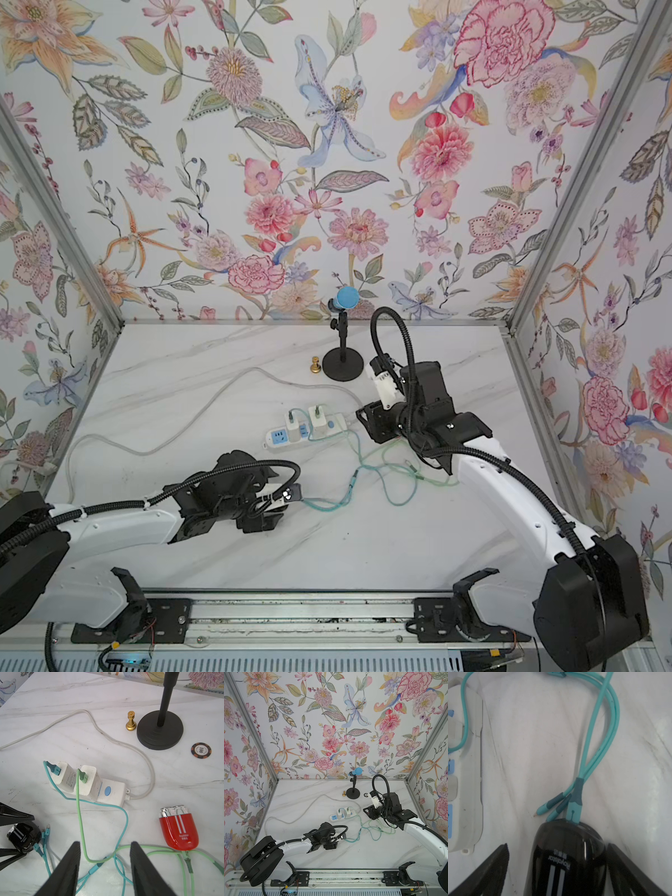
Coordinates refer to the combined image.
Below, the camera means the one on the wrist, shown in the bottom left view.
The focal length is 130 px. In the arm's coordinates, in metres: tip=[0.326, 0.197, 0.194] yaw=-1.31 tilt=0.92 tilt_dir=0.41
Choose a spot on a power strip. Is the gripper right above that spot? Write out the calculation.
Power strip: at (111, 792)
Going straight down, the gripper lands at: (122, 846)
Offset right in the picture: about -0.016 m
Offset up in the picture: about 0.098 m
Picture right, in the arm's axes = (cos(yaw), sin(yaw)) = (cos(-1.31), sin(-1.31)) = (0.258, -0.966)
Picture up, in the arm's axes = (-sin(yaw), cos(yaw)) = (0.966, 0.258)
Move = offset right * picture right + offset up * picture up = -0.016 * (0.258, -0.966) + 0.098 * (0.966, 0.258) = (0.091, 0.041) m
Goal = tip + move = (0.326, 0.197) + (0.091, 0.041) = (0.417, 0.238) m
Length of the move = sqrt(0.091^2 + 0.041^2) = 0.100 m
Lined up (within 0.02 m)? 0.100 >= 0.02, so no
